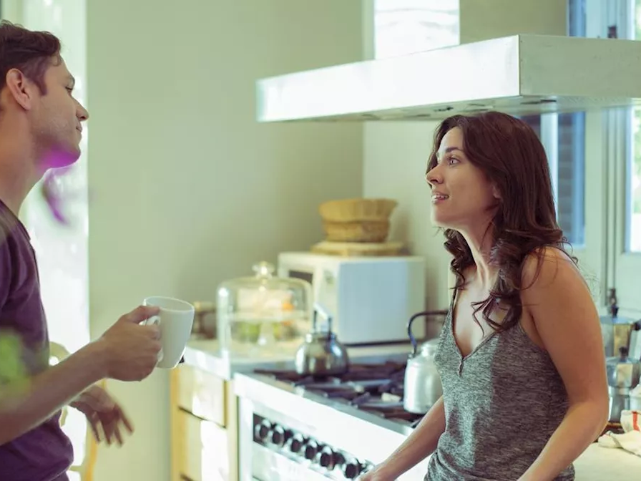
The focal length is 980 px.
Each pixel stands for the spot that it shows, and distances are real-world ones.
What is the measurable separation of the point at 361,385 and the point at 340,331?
1.93ft

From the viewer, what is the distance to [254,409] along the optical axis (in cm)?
307

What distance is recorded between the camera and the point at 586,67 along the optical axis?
6.46 feet

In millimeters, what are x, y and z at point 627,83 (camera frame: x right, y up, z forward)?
(630, 323, 2021)

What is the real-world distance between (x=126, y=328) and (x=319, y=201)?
281 centimetres

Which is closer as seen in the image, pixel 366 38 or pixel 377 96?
pixel 377 96

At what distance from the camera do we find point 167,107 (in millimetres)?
3765

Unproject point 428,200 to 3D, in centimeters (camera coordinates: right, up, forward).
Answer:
(40, 15, 364)

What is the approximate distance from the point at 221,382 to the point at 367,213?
0.85 metres

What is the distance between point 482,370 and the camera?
1.66m

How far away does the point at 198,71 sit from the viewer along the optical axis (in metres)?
3.82

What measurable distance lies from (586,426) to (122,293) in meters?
2.45

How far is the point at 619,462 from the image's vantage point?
1964mm

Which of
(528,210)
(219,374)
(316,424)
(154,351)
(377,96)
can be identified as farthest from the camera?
(219,374)

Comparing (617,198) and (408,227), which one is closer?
(617,198)

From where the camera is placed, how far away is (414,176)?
3786 millimetres

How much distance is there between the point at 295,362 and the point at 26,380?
81.8 inches

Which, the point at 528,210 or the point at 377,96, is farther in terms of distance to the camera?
the point at 377,96

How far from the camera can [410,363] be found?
2572 millimetres

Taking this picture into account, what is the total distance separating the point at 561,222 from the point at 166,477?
1.75 meters

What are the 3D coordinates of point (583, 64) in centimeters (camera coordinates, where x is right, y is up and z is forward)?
(52, 35, 196)

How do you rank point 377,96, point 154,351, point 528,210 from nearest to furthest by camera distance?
point 154,351 < point 528,210 < point 377,96

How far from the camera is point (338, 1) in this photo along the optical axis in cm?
406
